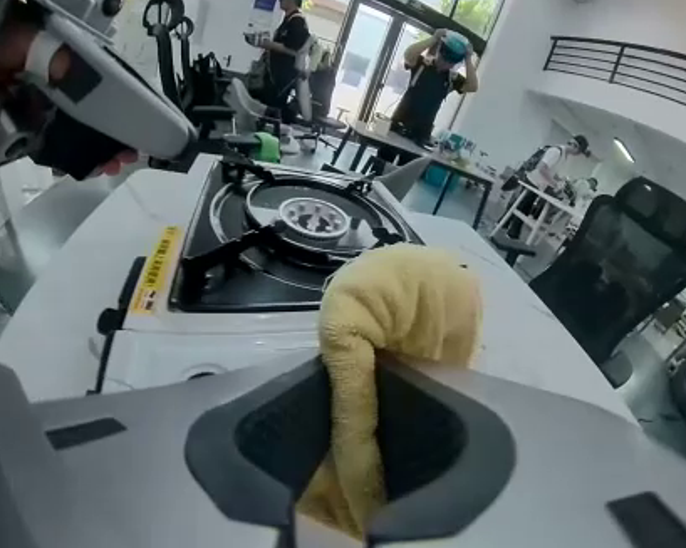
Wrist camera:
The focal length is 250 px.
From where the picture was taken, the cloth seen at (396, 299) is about 9.6 centimetres away.
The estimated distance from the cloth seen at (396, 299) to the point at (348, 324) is 2.1 centimetres.
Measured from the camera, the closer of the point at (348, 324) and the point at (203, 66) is the point at (348, 324).
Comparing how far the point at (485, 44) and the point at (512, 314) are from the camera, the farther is the point at (485, 44).
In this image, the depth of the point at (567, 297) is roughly 86.4 centimetres.
